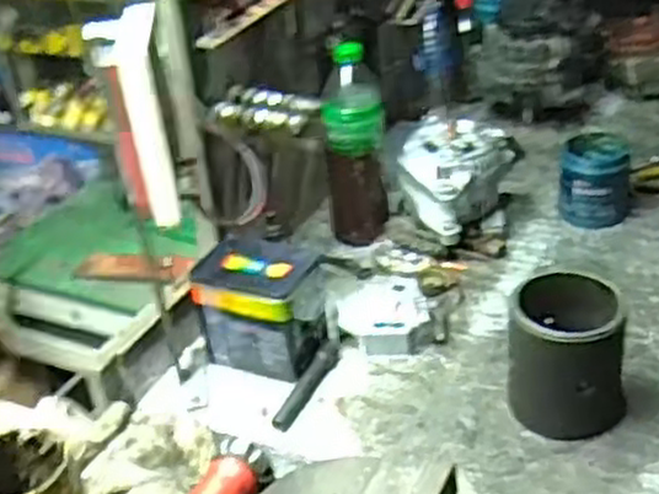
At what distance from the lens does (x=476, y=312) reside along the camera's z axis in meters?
1.071

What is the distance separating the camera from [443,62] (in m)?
1.445

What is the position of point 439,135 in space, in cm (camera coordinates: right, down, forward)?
(14.5, -14.6, 116.4)

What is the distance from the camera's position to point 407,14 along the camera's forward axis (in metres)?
1.318

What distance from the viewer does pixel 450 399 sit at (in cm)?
94.9

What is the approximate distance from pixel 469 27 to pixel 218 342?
77.7 cm

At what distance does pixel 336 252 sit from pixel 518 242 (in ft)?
0.807

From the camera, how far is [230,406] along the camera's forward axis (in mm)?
974

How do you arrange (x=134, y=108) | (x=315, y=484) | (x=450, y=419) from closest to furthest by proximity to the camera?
(x=315, y=484) → (x=134, y=108) → (x=450, y=419)

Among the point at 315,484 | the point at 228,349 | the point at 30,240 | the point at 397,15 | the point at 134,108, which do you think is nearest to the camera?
the point at 315,484

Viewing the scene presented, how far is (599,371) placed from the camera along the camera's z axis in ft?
2.782

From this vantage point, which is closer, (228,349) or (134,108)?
(134,108)

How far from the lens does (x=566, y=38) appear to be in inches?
53.52

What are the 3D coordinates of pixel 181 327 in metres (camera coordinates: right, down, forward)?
(-0.174, 0.095, 1.047)

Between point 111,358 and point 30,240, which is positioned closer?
point 111,358

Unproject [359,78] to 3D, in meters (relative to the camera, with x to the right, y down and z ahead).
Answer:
(0.038, -0.212, 1.109)

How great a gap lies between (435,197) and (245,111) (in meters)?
0.267

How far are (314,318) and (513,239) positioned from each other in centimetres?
34.2

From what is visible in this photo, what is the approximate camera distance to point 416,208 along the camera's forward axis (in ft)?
3.800

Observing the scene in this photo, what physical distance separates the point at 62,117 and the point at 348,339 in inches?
36.41

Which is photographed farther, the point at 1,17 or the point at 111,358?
the point at 1,17

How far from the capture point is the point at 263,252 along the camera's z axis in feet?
3.365

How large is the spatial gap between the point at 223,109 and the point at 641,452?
1.874ft
